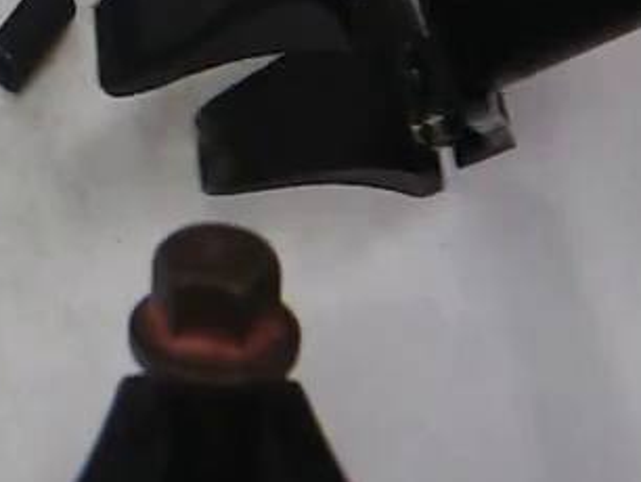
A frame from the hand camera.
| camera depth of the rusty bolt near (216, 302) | 10.3 cm |
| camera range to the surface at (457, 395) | 32.6 cm |
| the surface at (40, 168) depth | 30.3 cm |
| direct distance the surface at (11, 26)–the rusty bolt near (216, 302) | 21.9 cm |
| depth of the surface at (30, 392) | 28.0 cm |
